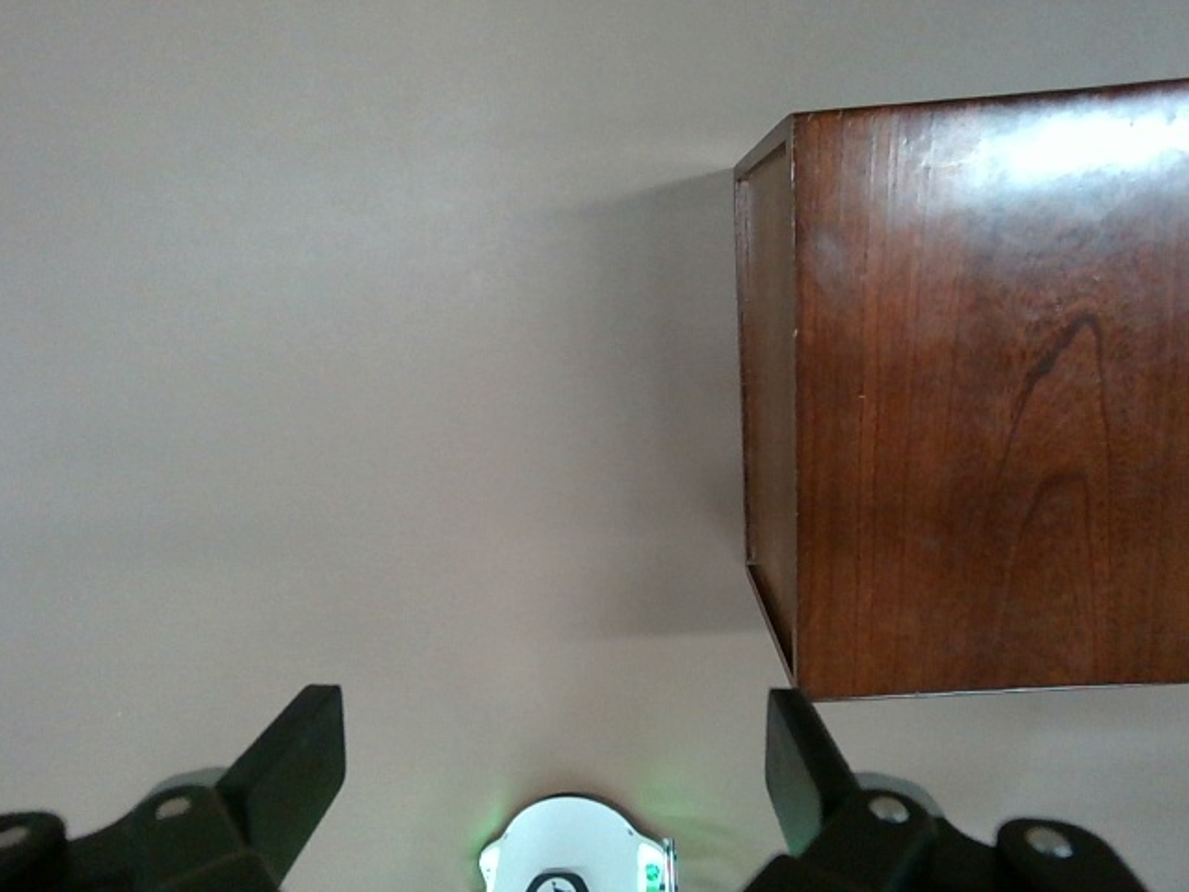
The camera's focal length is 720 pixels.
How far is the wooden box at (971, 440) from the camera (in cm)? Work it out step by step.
Physical size ≈ 33.8 cm
Edges: (960, 102), (980, 687)
Size in the image = √((980 − 960)² + (687 − 102)²) = 585 px
Depth = focal length × physical size ÷ size in the image = 720 × 33.8 ÷ 585 = 41.6 cm
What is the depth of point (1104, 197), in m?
0.37
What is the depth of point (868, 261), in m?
0.39
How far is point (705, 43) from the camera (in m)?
0.55
